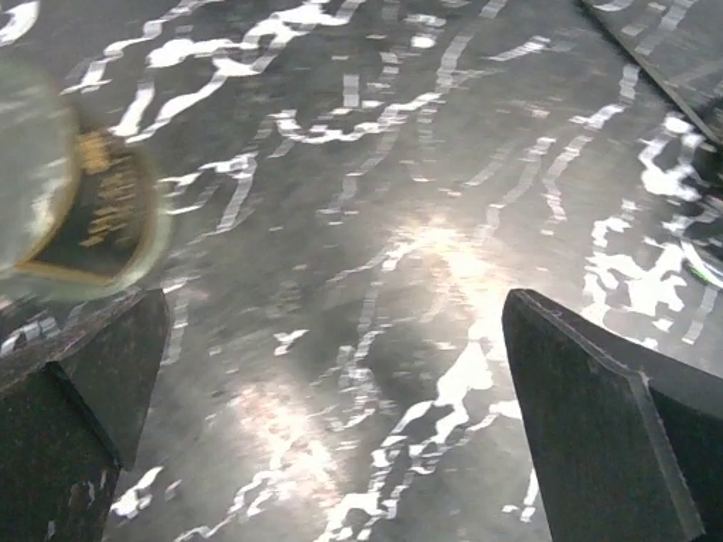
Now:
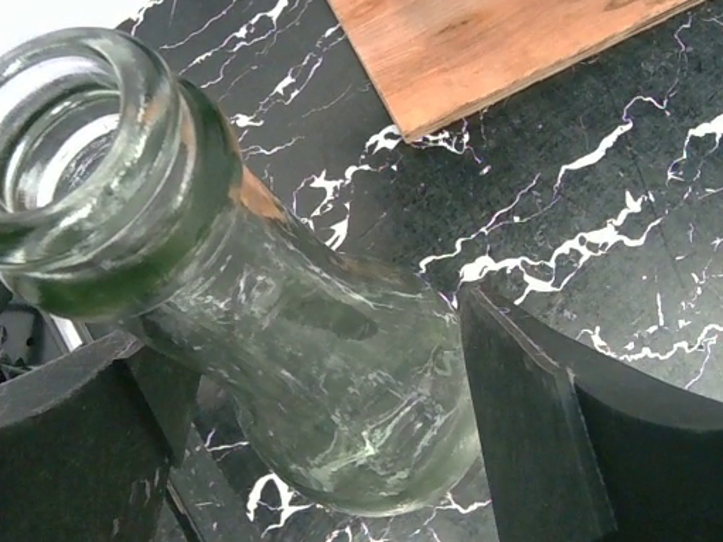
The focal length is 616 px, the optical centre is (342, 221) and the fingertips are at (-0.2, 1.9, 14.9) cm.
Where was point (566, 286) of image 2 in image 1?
[265, 69]
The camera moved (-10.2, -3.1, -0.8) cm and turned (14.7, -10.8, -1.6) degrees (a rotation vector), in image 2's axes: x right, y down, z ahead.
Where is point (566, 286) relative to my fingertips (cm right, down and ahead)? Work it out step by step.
In image 1: (265, 69)
Lens distortion: small
Corrected for the turn = (265, 69) rotated by (-14.7, 10.8, 1.6) degrees = (385, 230)
Parallax in x = 385 - 566 = -181 px
Pixels from centre = 385 - 342 = 43 px
Depth = (focal length * move right - pixels from centre * move ahead) / parallax = (616 * (-10.2) - 43 * (-0.8)) / (-181) = (-6283.2 - (-34.4)) / (-181) = -6248.8 / (-181) = 34.5 cm
Right of the camera = (x - centre x) * depth / focal length = (566 - 342) * 34.5 / 616 = 12.5 cm
Down from the camera = (y - centre y) * depth / focal length = (286 - 221) * 34.5 / 616 = 3.6 cm
Offset = (right, down, depth) - fingertips = (12.5, 3.6, 34.5) - (-0.2, 1.9, 14.9) = (12.7, 1.7, 19.6) cm
Between the fingers? no
